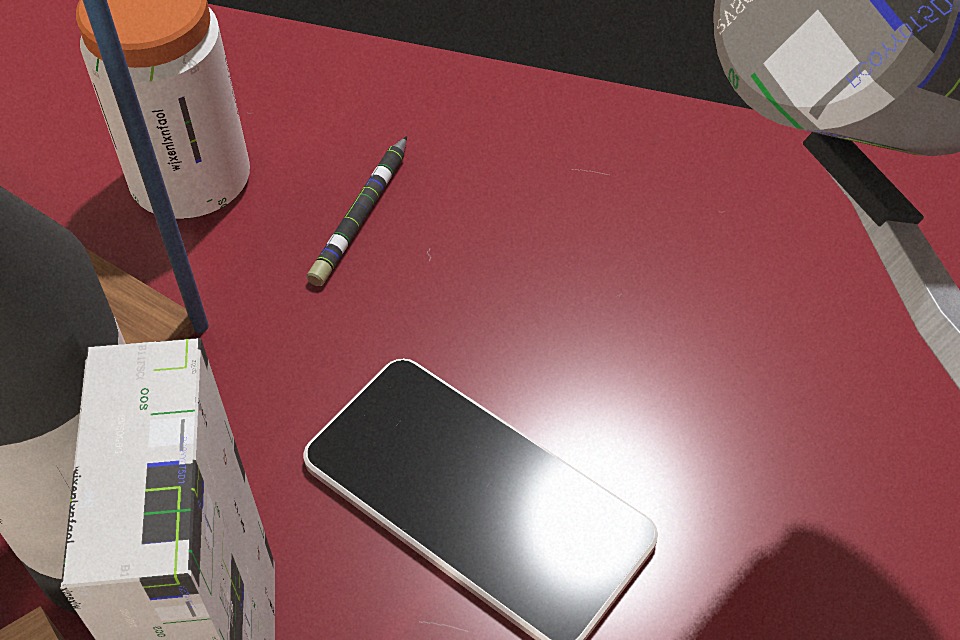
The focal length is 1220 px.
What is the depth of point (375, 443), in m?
0.583
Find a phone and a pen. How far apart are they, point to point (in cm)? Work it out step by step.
Phone: at (483, 502), depth ≈ 56.4 cm
Pen: at (356, 214), depth ≈ 66.7 cm
Offset in the image plane ≈ 15.8 cm
Depth offset = 66.7 - 56.4 = 10.3 cm
Distance = sqrt(offset in the image plane^2 + depth offset^2) = sqrt(15.8^2 + 10.3^2) = 18.9 cm
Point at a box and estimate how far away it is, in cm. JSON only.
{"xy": [163, 504], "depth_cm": 37.3}
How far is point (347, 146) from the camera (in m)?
0.711
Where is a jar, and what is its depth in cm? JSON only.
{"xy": [174, 101], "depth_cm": 60.4}
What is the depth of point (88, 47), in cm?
59.0
